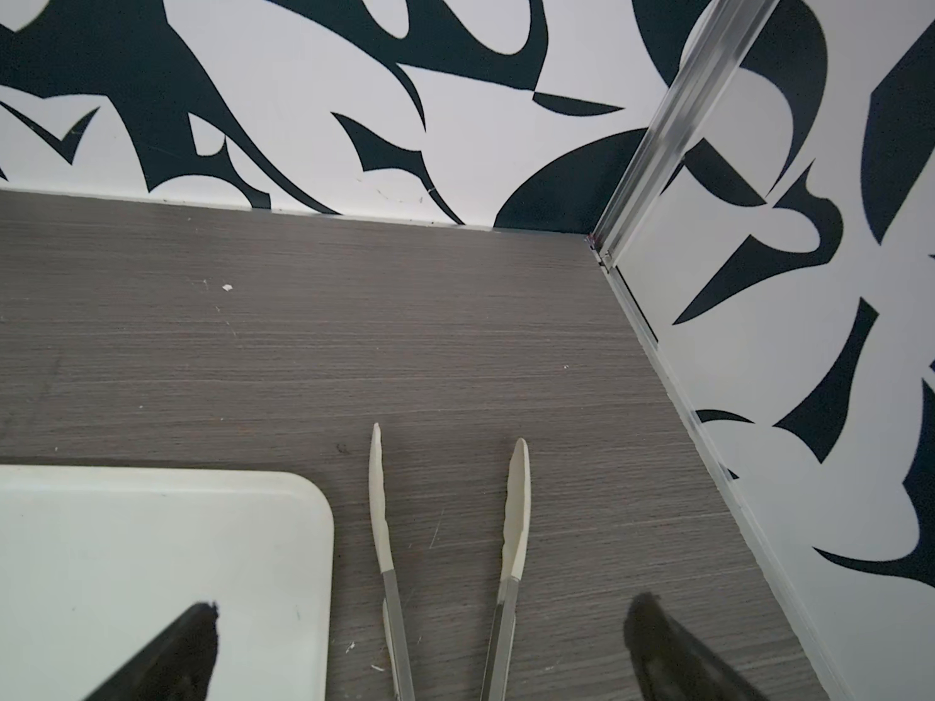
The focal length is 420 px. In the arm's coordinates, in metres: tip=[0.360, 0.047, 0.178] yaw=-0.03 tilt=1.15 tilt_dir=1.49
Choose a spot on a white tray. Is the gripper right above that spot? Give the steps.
White tray: at (22, 573)
Spot straight below the gripper: (382, 696)
Error right in the picture ~ -0.194 m
Error up in the picture ~ 0.048 m
Picture right, in the arm's axes = (cos(yaw), sin(yaw)) = (cos(-0.03), sin(-0.03)) = (1.000, -0.030)
Picture up, in the arm's axes = (-sin(yaw), cos(yaw)) = (0.030, 1.000)
Move = error right * picture right + error up * picture up = -0.194 * (1.000, -0.030) + 0.048 * (0.030, 1.000) = (-0.193, 0.054) m
Goal = tip + move = (0.360, 0.047) + (-0.193, 0.054) = (0.167, 0.101) m
Distance to move = sqrt((-0.193)**2 + 0.054**2) = 0.200 m
Lined up (within 0.02 m)? 0.200 >= 0.02, so no
